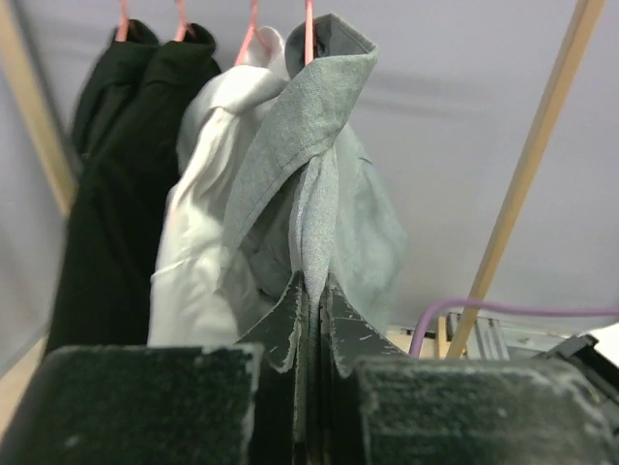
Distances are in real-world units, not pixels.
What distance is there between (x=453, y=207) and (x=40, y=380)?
2.062 ft

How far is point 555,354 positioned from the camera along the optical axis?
1.026 feet

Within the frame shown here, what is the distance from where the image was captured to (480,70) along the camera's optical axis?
493 mm

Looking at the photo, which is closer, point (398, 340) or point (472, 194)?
point (472, 194)

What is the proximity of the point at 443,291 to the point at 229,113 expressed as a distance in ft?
1.879

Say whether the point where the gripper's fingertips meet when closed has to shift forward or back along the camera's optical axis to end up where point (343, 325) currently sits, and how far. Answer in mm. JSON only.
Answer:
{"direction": "back", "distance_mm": 58}

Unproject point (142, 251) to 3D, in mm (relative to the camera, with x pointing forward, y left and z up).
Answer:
(270, 123, -13)

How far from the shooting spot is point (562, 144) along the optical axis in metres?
0.530

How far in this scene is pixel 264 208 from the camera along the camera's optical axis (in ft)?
0.548

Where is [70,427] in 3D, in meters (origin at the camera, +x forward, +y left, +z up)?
(0.030, 0.020, -0.016)

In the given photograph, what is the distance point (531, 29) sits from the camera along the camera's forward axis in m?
0.459

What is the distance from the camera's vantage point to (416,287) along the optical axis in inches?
27.80

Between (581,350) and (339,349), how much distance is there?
32.8cm

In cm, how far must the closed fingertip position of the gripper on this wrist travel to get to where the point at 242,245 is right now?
5.0

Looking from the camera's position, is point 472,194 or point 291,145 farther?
point 472,194

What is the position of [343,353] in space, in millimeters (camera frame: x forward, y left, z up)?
(73, -6, -23)

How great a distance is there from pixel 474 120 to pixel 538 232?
0.224 m

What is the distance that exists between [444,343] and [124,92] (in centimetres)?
59.0

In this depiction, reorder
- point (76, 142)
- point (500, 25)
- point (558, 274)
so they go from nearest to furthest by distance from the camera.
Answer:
1. point (76, 142)
2. point (500, 25)
3. point (558, 274)

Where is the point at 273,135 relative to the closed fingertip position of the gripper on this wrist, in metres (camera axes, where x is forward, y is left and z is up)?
(0.003, 0.018, 0.059)

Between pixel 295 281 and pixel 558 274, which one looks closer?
pixel 295 281

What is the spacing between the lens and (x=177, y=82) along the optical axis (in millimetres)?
313

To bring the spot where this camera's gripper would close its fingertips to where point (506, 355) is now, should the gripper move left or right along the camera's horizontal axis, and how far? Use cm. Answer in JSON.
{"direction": "right", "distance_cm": 1.6}

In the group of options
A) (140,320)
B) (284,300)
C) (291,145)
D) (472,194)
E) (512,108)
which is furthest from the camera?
(472,194)

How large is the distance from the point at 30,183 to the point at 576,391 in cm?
77.5

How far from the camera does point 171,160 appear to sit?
319mm

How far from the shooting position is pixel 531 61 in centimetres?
47.8
